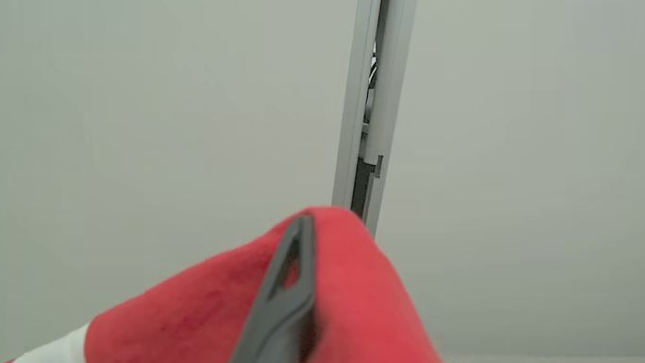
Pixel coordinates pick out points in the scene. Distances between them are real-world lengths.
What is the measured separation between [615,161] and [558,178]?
0.101 m

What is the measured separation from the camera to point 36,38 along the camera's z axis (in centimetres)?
55.6

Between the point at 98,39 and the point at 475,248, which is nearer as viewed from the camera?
the point at 98,39

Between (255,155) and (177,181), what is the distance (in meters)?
0.113

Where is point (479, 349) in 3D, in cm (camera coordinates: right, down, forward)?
(27.9, 30.2, 80.5)

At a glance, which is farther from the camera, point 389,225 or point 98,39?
point 389,225

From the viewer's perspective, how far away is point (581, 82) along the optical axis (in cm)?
68.6

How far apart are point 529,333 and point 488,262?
18.2 cm

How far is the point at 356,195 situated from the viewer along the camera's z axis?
69.7 cm

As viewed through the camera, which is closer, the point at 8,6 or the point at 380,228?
the point at 8,6

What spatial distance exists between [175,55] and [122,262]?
298mm

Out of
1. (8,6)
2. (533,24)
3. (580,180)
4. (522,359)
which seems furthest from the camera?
(580,180)

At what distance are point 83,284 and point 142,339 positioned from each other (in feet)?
2.059

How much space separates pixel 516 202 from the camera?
728mm

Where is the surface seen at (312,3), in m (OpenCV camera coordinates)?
(-0.014, -0.228, 0.602)

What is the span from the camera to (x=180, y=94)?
1.979 feet

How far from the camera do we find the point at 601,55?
67.8cm

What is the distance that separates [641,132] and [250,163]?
0.616 metres

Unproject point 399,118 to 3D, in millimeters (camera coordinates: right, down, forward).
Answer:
(108, -89, 662)

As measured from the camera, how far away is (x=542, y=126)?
0.697m

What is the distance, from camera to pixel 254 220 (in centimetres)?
66.7

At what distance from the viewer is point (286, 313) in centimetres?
7.3

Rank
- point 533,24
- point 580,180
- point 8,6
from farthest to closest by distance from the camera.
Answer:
point 580,180, point 533,24, point 8,6
